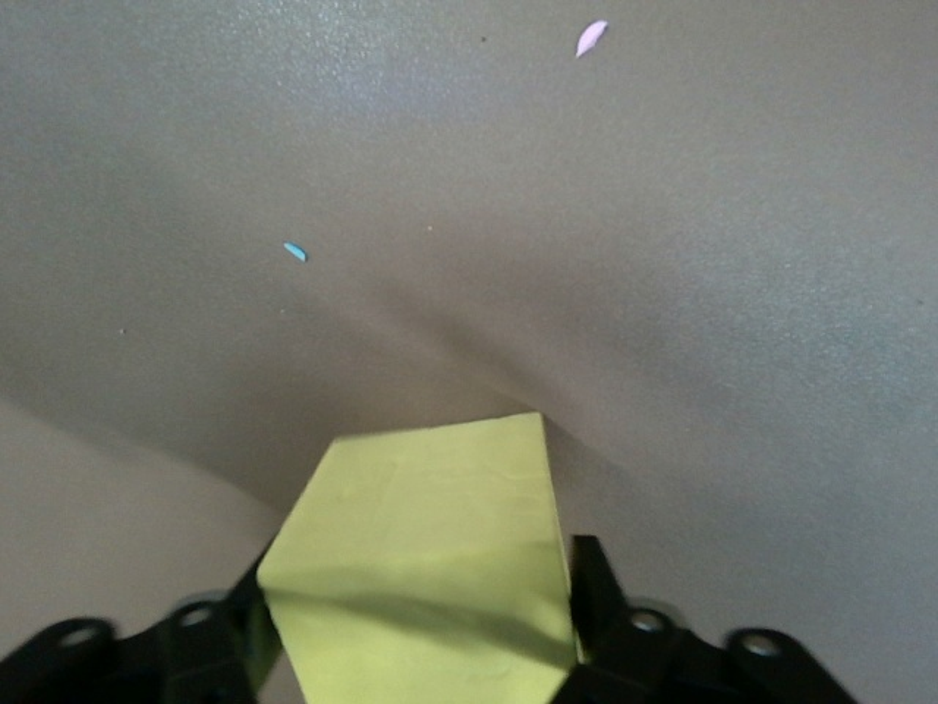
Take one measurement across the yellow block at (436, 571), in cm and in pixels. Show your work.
True span ≈ 6.2 cm
Opposite edges: (265, 594), (561, 555)
Span in pixels = sqrt((561 - 265)^2 + (594 - 555)^2) = 299 px
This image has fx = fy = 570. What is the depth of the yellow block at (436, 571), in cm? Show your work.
Depth = focal length * true span / span in pixels = 570 * 6.2 / 299 = 11.8 cm
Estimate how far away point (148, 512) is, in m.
0.189
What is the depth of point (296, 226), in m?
0.154
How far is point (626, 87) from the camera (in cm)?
13.7
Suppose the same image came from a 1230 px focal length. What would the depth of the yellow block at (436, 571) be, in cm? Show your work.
Depth = focal length * true span / span in pixels = 1230 * 6.2 / 299 = 25.5 cm
